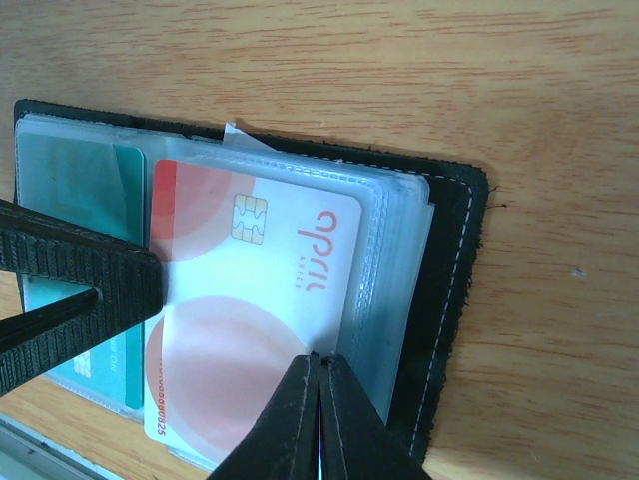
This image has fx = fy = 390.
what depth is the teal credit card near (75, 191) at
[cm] 12
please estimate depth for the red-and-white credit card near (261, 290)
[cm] 10
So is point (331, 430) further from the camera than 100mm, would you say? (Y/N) N
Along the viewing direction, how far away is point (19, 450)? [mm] 208
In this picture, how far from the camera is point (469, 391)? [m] 0.09
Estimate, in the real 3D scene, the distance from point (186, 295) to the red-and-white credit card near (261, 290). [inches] 1
